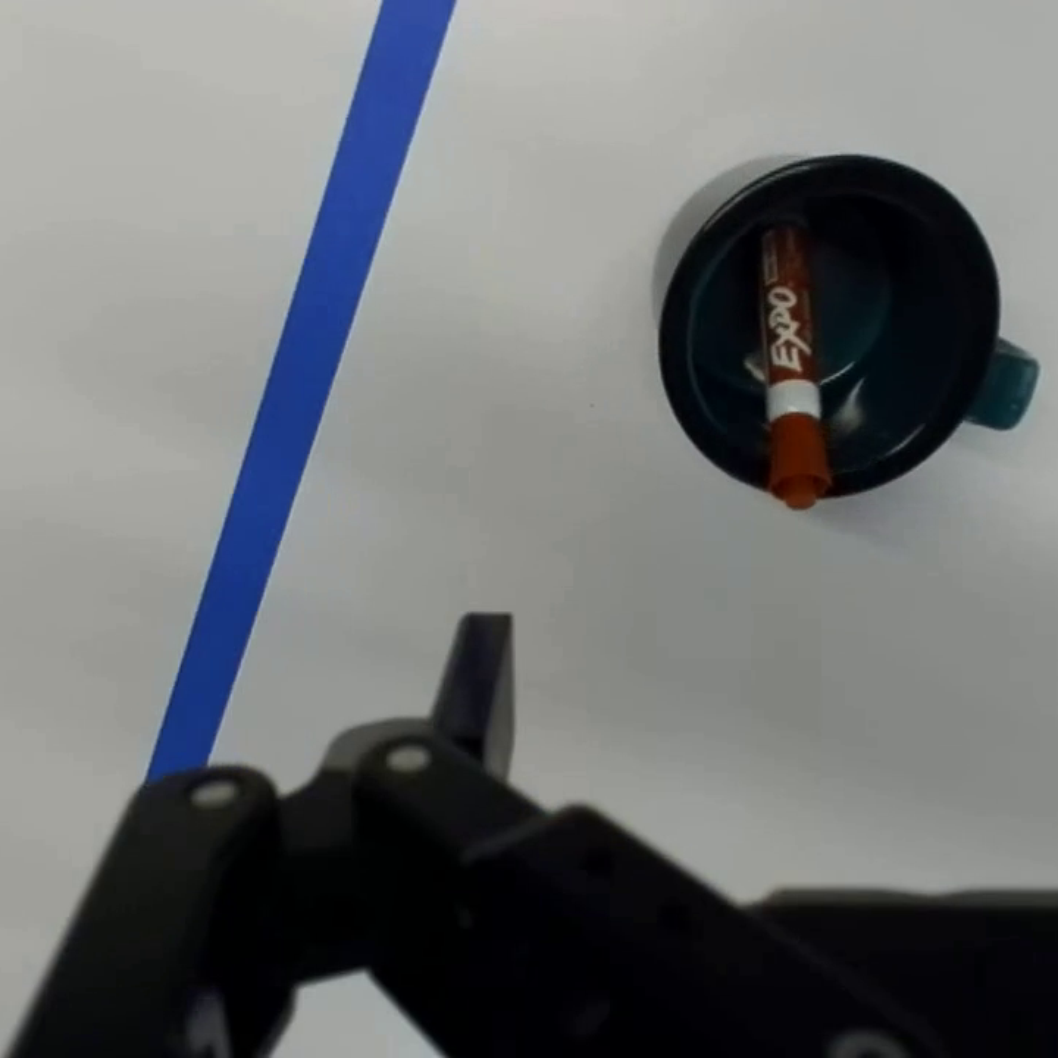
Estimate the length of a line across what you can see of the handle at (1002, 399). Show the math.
Physical span: about 2.7 cm
Opposite edges: (991, 428), (1022, 350)
Apparent span = sqrt((1022 - 991)^2 + (428 - 350)^2) = 84 px
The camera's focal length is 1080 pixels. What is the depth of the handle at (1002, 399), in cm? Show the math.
Depth = focal length * physical span / apparent span = 1080 * 2.7 / 84 = 34.7 cm
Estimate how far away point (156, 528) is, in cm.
44.5
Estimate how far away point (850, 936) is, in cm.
9.2
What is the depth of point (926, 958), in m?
0.089
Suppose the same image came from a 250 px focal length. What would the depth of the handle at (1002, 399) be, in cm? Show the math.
Depth = focal length * physical span / apparent span = 250 * 2.7 / 84 = 8.0 cm
